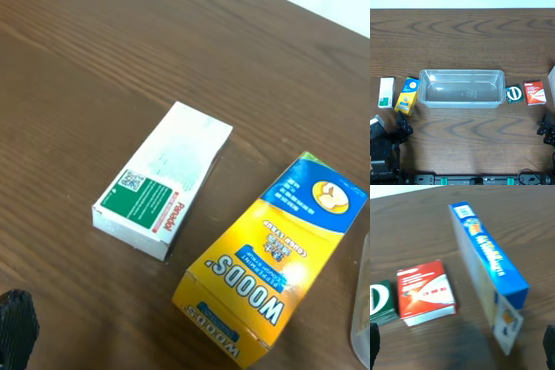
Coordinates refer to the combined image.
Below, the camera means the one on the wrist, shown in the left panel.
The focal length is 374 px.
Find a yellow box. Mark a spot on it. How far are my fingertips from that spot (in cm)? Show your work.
Where the fingertips would meet: at (200, 308), depth ≈ 9.5 cm
Yellow box: at (270, 259), depth ≈ 20.9 cm
Forward = object depth − fingertip depth = 20.9 − 9.5 = 11.4 cm
Right of the fingertips ≈ 3.9 cm
Down from the fingertips ≈ 1.3 cm
Straight-line distance = √(forward² + right² + down²) = √(11.4² + 3.9² + 1.3²) = 12.1 cm
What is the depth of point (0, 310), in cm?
8.1
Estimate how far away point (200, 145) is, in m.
0.274
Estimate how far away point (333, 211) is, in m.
0.245
